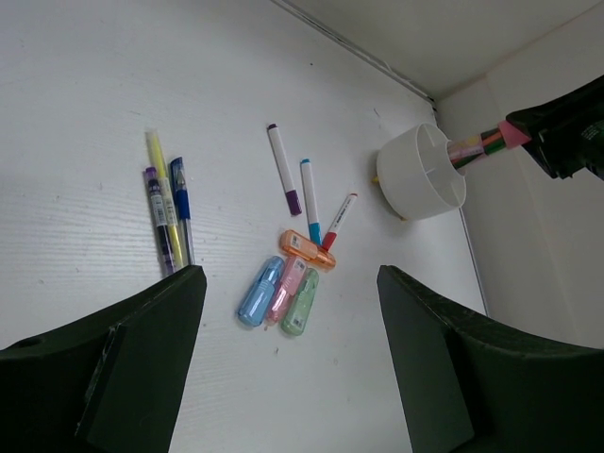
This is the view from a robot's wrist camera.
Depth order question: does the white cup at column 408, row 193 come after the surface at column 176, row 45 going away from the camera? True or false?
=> True.
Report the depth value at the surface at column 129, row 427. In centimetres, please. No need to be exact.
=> About 9 cm.
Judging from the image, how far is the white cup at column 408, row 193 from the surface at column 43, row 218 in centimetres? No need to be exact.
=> About 46 cm.
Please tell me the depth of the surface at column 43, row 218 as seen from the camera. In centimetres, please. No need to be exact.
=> About 28 cm.
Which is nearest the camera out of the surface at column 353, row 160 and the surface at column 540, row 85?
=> The surface at column 353, row 160.
